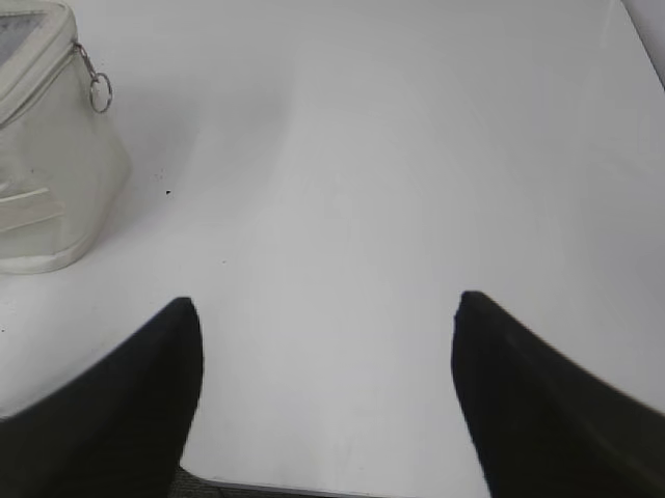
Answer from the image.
Input: How far away does the bag sit from the point where this was shot? Use a full sentence.
Output: The camera is separated from the bag by 31.1 cm.
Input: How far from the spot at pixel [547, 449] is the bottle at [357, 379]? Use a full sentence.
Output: I can't see the bottle here.
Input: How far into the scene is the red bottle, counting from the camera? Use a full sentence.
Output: I can't spot any red bottle.
Input: Who's closer to the camera, the spot at pixel [396, 160] or the spot at pixel [275, 44]? Use a full sentence.
Output: Between the spot at pixel [396, 160] and the spot at pixel [275, 44], the one more in the foreground is the spot at pixel [396, 160].
Input: Is the spot at pixel [445, 323] at less than 83 cm from the camera?
Output: yes
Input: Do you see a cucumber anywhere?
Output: no
